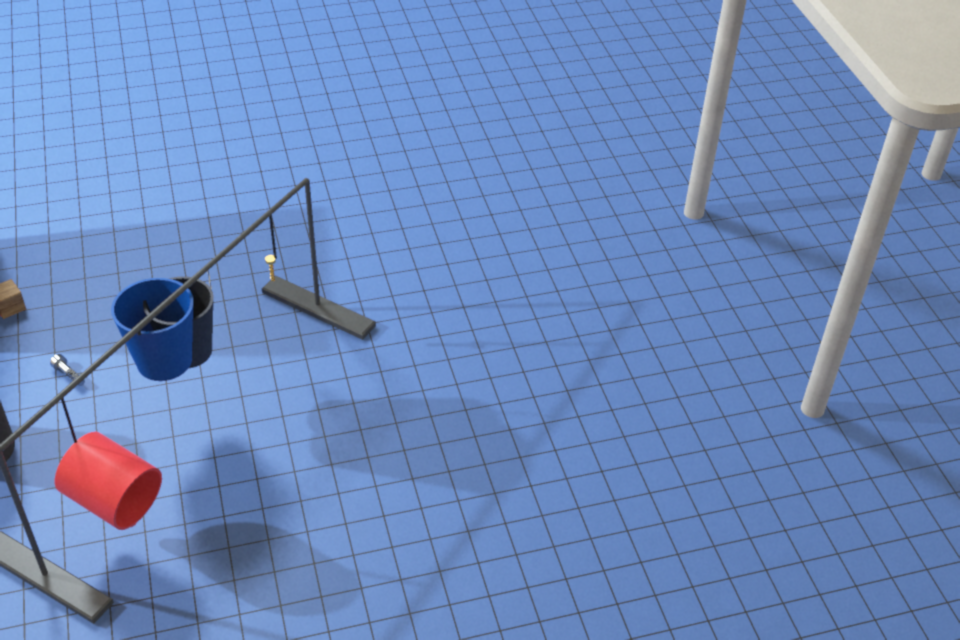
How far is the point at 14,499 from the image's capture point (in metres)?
1.22

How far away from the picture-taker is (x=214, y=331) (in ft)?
5.21

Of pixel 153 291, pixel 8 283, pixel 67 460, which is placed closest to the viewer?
pixel 67 460

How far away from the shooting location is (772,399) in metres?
1.53

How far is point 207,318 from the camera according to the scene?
1.36m

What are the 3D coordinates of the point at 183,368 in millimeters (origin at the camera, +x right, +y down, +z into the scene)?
(-324, 53, 1368)

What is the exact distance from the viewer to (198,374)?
1.53 m

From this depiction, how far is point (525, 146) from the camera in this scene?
1880mm

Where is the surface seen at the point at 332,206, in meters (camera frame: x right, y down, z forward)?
(-0.209, -0.161, 1.769)

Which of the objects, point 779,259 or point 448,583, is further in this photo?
point 779,259

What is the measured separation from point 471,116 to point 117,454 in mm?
875

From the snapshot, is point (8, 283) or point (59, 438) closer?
point (59, 438)

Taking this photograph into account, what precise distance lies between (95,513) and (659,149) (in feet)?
3.32

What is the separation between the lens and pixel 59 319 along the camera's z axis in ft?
5.24

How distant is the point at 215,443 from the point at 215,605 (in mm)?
220

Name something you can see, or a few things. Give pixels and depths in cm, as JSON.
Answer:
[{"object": "cup", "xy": [163, 344], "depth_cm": 131.6}]

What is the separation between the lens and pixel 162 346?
1318 millimetres

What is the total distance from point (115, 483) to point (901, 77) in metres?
0.87
